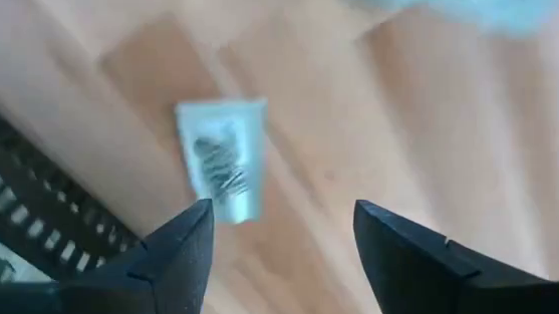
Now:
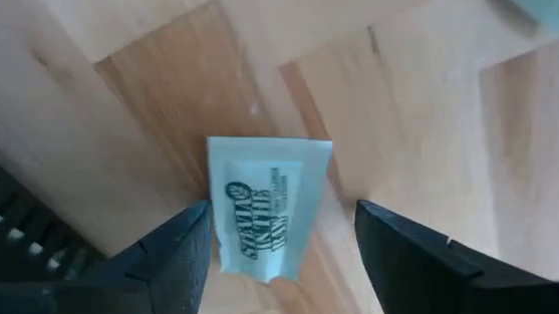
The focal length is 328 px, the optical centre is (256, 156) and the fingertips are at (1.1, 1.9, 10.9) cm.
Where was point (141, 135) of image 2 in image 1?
[128, 110]
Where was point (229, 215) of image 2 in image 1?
[200, 168]
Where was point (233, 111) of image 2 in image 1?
[190, 84]
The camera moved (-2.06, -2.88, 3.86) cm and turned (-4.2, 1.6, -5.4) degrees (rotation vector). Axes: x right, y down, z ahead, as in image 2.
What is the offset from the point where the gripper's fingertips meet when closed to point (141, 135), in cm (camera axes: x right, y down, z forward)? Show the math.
Same point in image 1: (128, 110)
Lens distortion: small
Corrected for the turn = (128, 110) rotated by (4.2, -1.6, 5.4) degrees = (122, 72)
Disparity in y = 72 − 135 = -63 px
Pixels from centre = 72 − 156 = -84 px
Depth = (focal length × move down − pixels from centre × move ahead) ÷ disparity = (328 × (-2.88) − (-84) × 3.86) ÷ (-63) = (-944.64 − (-324.24)) ÷ (-63) = -620.4 ÷ (-63) = 9.8 cm
Right of the camera = (x − centre x) × depth ÷ focal length = (141 − 256) × 9.8 ÷ 328 = -3.4 cm
Down from the camera = (y − centre y) × depth ÷ focal length = (135 − 156) × 9.8 ÷ 328 = -0.6 cm
Offset = (right, down, depth) − fingertips = (-3.4, -0.6, 9.8) − (1.1, 1.9, 10.9) = (-4.5, -2.5, -1.1) cm
Between the fingers? no
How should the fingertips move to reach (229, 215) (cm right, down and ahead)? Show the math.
Same point in image 1: (200, 168)
Lens distortion: small
Corrected for the turn = (200, 168) rotated by (4.2, -1.6, 5.4) degrees = (191, 138)
Disparity in y = 138 − 215 = -77 px
Pixels from centre = 138 − 156 = -18 px
Depth = (focal length × move down − pixels from centre × move ahead) ÷ disparity = (328 × (-2.88) − (-18) × 3.86) ÷ (-77) = (-944.64 − (-69.48)) ÷ (-77) = -875.16 ÷ (-77) = 11.4 cm
Right of the camera = (x − centre x) × depth ÷ focal length = (229 − 256) × 11.4 ÷ 328 = -0.9 cm
Down from the camera = (y − centre y) × depth ÷ focal length = (215 − 156) × 11.4 ÷ 328 = 2.1 cm
Offset = (right, down, depth) − fingertips = (-0.9, 2.1, 11.4) − (1.1, 1.9, 10.9) = (-2.0, 0.2, 0.5) cm
Between the fingers? maybe
